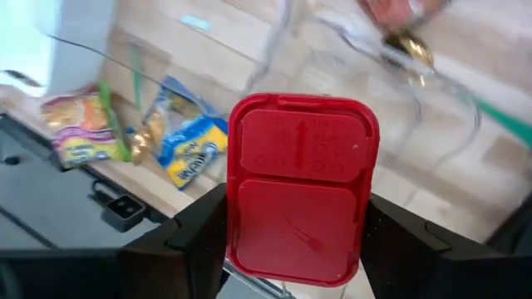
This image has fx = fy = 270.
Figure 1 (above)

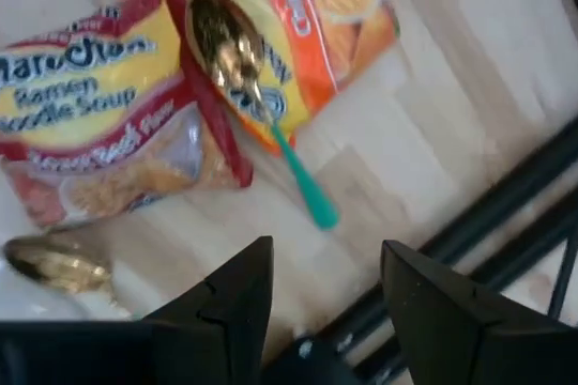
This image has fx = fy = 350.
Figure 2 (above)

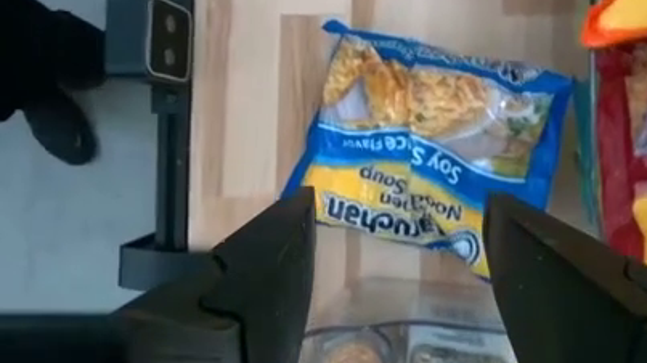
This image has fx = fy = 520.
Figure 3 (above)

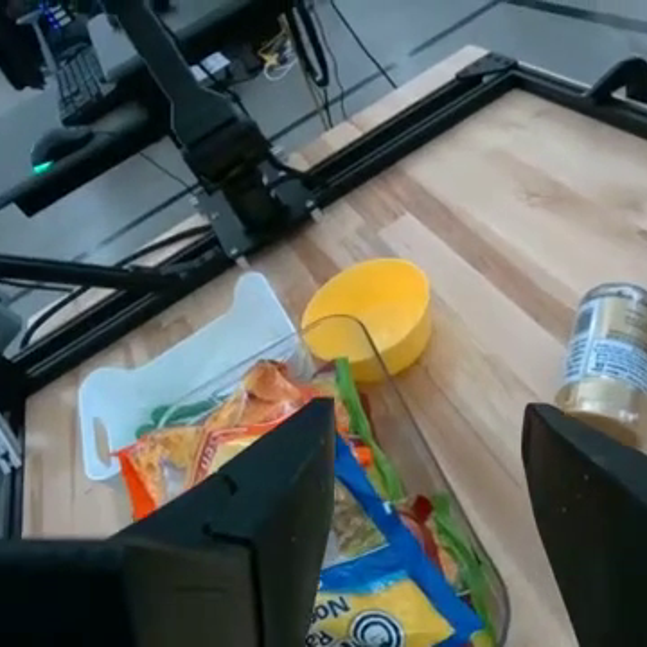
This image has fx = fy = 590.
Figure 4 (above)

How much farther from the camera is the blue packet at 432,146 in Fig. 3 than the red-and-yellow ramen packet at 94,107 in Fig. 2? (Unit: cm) 9.0 cm.
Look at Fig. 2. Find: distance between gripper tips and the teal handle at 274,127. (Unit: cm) 12.0 cm.
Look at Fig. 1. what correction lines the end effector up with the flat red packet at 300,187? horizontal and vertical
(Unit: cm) Right by 0.1 cm and up by 1.4 cm.
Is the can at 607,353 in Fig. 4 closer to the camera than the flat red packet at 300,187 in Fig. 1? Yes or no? No.
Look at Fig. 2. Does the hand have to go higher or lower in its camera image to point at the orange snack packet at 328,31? Up.
